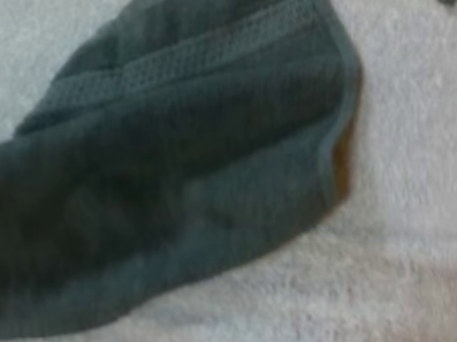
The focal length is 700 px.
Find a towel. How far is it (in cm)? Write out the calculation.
Location: (164, 179)
Opposite edges: (79, 48), (182, 284)
Span in pixels = sqrt((182 - 79)**2 + (284 - 48)**2) = 257 px
Real span ~ 17.0 cm
Depth = focal length * real span / span in pixels = 700 * 17.0 / 257 = 46.3 cm
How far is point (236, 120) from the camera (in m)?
0.419
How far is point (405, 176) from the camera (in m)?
0.394
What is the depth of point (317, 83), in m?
0.415
